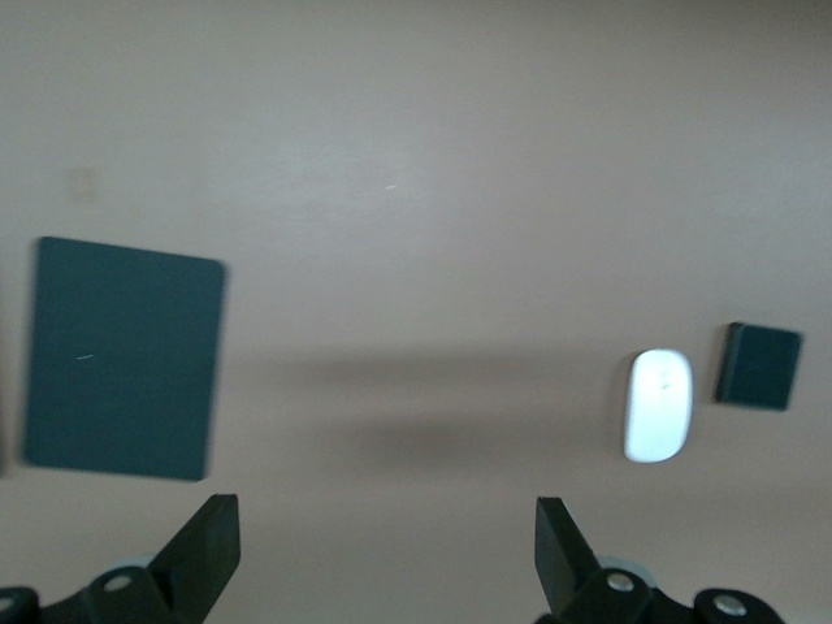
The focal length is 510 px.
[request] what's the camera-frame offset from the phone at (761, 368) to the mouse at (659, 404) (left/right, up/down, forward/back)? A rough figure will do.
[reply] 11 centimetres to the left; 3 centimetres down; 2 centimetres back.
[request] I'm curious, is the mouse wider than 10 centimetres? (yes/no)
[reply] No.
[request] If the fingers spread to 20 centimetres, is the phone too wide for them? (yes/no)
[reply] No.
